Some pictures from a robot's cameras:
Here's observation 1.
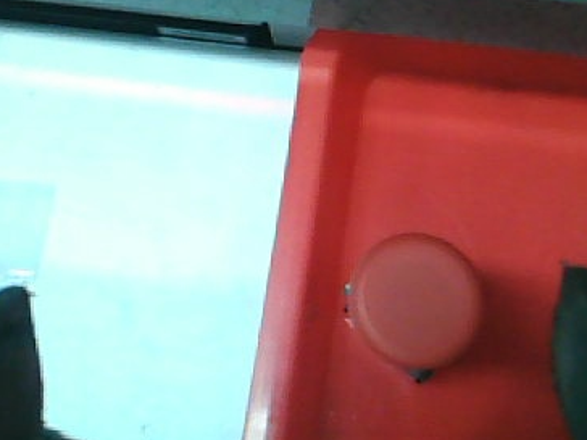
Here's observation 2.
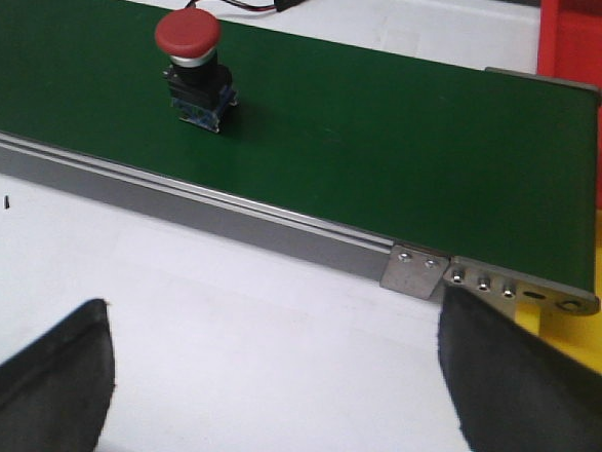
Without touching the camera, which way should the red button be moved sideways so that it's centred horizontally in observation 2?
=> right
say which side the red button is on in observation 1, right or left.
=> right
